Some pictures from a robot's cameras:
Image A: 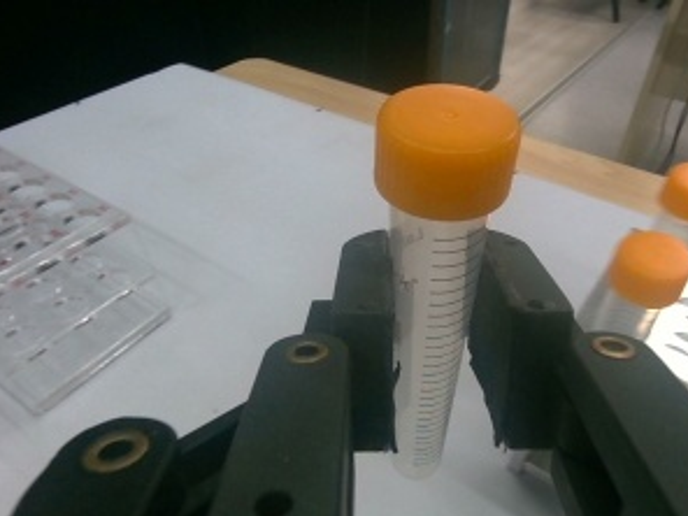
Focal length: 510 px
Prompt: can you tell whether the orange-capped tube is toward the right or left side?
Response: Right.

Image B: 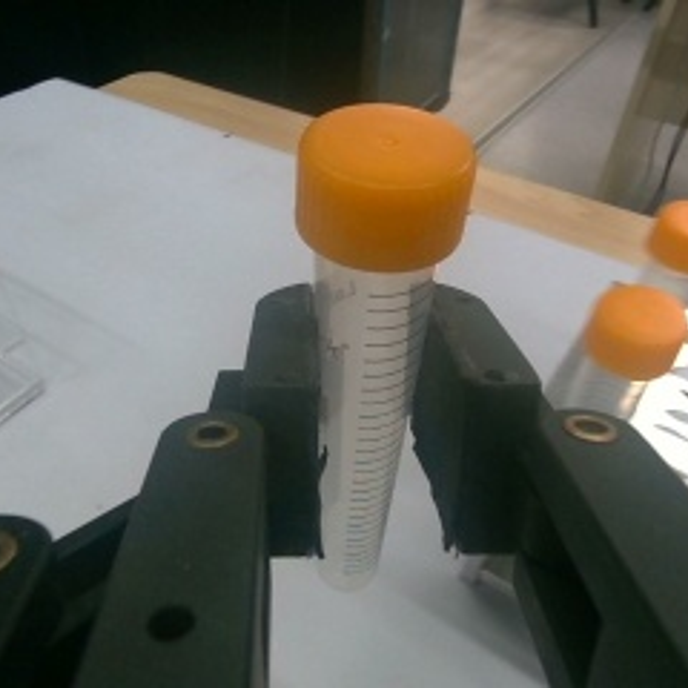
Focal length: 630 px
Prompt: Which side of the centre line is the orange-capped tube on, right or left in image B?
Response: Right.

